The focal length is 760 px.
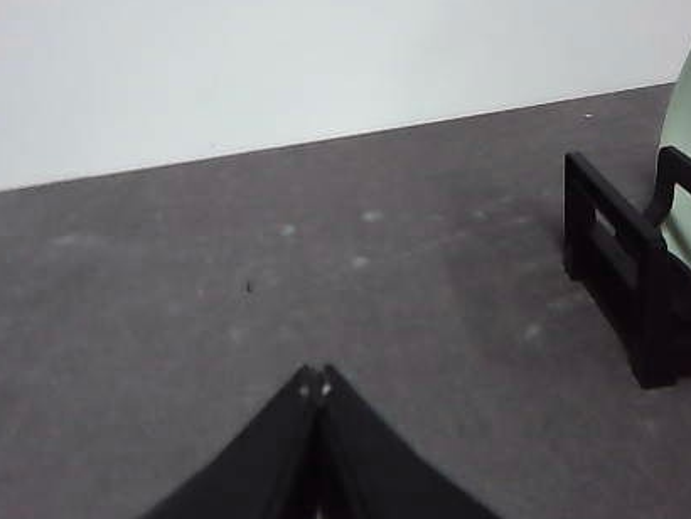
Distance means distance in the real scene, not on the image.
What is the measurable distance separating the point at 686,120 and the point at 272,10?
382 mm

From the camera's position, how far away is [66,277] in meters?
0.550

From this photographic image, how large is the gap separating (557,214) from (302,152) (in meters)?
0.270

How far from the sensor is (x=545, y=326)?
16.66 inches

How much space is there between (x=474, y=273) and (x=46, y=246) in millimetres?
343

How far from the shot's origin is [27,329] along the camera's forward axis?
0.492 meters

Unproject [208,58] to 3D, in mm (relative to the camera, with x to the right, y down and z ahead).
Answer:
(-127, -187, 699)

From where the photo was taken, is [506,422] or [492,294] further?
[492,294]

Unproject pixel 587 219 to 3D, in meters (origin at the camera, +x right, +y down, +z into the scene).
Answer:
(0.137, -0.023, 0.440)

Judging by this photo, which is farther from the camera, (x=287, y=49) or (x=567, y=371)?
(x=287, y=49)

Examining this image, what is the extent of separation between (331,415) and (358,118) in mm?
652

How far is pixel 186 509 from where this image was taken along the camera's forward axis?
84 mm

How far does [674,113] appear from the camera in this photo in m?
0.456

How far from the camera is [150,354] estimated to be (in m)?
0.448

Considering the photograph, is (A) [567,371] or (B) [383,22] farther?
(B) [383,22]

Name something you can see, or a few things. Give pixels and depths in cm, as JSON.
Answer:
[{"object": "plate rack", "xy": [648, 295], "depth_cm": 35.5}]

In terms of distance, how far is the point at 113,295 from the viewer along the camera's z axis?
1.696 feet

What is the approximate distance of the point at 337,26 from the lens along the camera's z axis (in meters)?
0.699
